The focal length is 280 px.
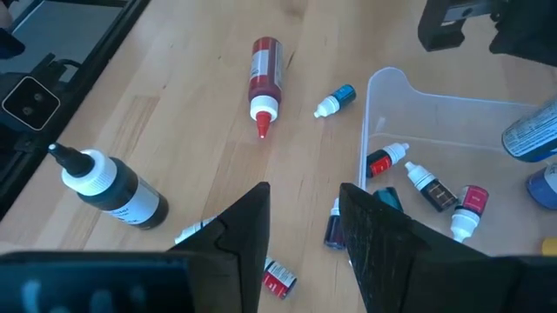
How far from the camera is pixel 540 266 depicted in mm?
37

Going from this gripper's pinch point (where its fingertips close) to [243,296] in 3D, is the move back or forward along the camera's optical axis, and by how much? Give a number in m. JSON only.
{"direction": "back", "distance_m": 0.042}

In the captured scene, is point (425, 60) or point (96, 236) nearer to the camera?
point (96, 236)

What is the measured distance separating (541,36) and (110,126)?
0.377m

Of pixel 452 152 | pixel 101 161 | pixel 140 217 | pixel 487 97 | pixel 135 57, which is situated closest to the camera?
pixel 101 161

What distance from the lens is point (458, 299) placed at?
4.9 centimetres

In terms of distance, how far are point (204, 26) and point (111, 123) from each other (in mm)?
179

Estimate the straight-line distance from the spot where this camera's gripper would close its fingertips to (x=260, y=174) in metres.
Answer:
0.163

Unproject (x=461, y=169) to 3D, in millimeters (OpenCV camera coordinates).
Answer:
(170, 12, 261)

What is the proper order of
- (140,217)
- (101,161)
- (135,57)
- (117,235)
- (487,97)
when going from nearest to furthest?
(101,161), (140,217), (117,235), (487,97), (135,57)

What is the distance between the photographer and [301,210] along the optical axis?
251 millimetres

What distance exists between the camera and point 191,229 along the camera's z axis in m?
0.233

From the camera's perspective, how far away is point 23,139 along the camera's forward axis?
0.296 metres

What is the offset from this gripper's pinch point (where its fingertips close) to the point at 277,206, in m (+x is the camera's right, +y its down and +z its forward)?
(-0.011, 0.026, 0.145)

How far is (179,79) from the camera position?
0.337 metres

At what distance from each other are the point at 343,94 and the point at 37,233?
0.315 metres

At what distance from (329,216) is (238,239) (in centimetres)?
19.2

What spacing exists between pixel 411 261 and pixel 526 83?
0.355 meters

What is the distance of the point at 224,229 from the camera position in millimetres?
70

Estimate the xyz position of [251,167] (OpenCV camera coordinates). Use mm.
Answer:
(-26, 10, 274)

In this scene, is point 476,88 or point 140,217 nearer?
point 140,217

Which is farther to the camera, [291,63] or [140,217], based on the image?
[291,63]

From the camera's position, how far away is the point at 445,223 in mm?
238

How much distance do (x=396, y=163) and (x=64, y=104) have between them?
35.9cm

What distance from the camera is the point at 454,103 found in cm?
23.6

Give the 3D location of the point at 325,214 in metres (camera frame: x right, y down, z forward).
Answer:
(0.041, 0.050, 0.248)

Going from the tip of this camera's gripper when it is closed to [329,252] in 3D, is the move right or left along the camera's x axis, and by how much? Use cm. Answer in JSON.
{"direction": "right", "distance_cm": 3.2}
